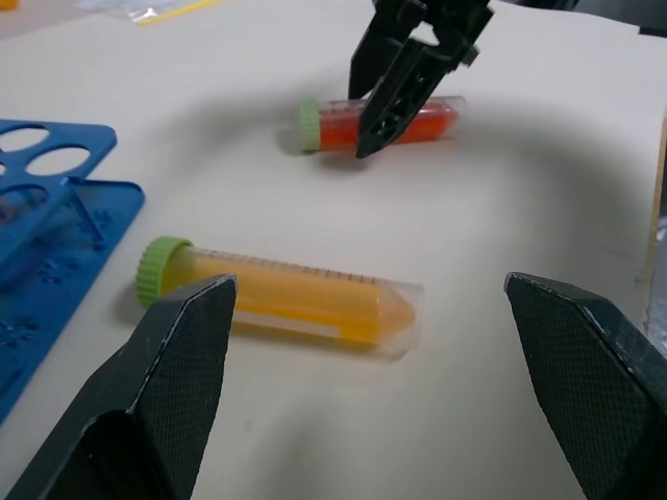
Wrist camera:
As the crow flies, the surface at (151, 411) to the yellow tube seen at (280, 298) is 0.11m.
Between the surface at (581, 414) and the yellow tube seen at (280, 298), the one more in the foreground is the surface at (581, 414).
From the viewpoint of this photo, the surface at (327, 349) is 0.17m away.
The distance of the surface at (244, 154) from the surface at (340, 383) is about 0.17m.
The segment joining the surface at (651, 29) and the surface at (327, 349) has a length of 0.57m.
